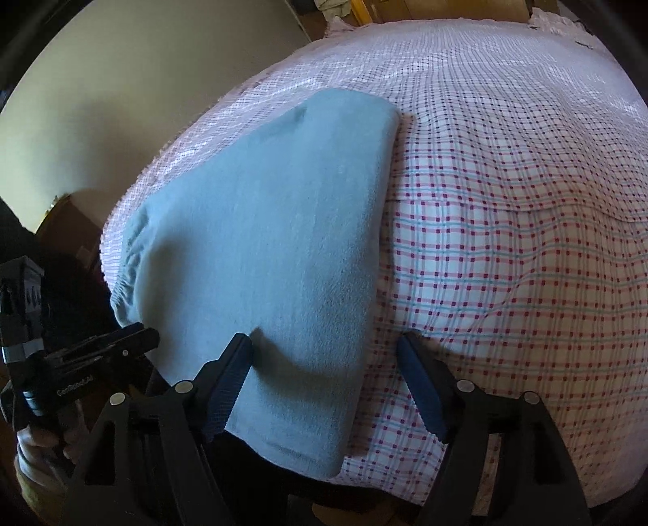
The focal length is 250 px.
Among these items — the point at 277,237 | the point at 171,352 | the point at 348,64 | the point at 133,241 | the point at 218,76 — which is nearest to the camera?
the point at 277,237

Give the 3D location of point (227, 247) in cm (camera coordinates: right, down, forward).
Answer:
(-5.9, -1.6, 14.3)

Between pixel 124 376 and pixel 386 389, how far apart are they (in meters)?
0.19

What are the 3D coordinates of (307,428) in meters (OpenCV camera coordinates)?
(-0.008, 0.066, 0.092)

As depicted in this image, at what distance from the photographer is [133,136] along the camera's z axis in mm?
1040

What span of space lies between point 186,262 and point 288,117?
0.13 metres

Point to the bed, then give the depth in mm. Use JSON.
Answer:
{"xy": [526, 242], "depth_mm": 81}

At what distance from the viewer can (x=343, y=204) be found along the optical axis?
111mm

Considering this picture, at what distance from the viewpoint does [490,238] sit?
8.9 centimetres

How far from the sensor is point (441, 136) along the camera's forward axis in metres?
0.12

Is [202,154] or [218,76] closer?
[202,154]

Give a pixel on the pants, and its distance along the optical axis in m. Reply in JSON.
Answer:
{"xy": [263, 242], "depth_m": 0.127}

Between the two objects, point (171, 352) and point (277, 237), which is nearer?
point (277, 237)

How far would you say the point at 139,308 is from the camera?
0.19m

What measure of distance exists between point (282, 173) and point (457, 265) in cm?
10.5

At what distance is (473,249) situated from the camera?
9.2cm

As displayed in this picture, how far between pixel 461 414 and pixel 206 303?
14.4cm

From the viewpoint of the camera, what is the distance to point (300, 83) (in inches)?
12.04

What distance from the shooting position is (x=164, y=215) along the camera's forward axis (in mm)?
200
